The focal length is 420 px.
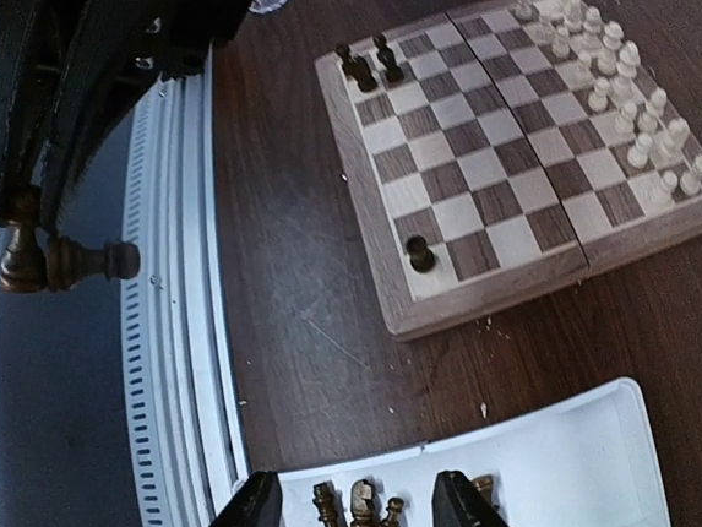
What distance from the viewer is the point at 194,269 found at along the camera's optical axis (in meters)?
0.370

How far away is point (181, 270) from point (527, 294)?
0.302m

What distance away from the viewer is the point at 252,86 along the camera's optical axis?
44.0 centimetres

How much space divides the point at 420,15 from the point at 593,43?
7.66 inches

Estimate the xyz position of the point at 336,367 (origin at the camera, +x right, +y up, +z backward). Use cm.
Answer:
(-1.1, -7.6, -30.0)

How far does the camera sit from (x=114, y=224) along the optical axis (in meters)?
0.430

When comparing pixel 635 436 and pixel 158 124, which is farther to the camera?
pixel 158 124

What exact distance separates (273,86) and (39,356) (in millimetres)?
431

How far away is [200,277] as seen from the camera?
1.196 feet

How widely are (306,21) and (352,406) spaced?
44.2 centimetres

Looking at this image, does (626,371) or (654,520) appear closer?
(654,520)

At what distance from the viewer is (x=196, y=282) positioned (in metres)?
0.364

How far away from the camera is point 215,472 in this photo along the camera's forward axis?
11.68 inches

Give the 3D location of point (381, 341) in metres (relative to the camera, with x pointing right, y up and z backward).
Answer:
(0.022, -0.056, -0.296)

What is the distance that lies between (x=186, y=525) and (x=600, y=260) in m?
0.380

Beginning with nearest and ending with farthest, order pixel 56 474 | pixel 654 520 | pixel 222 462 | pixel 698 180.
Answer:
pixel 654 520 → pixel 698 180 → pixel 222 462 → pixel 56 474

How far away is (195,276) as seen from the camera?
36.7 centimetres

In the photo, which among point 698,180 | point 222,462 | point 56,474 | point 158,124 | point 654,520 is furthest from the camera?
point 158,124

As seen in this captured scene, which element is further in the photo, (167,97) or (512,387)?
(167,97)

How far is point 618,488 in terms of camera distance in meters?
0.207

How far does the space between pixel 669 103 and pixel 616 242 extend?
150 mm

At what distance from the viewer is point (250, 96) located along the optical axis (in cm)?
43.4

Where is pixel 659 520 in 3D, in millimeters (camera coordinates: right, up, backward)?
(185, -152, -167)
